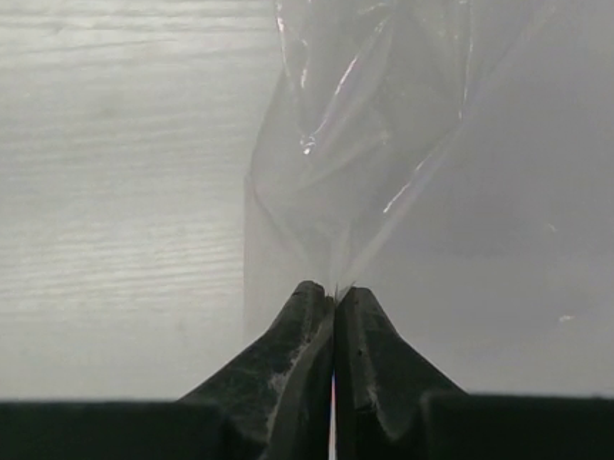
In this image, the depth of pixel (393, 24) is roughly 257 mm.
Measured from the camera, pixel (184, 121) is 266 mm away.
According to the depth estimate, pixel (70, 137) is 266 mm from the camera.
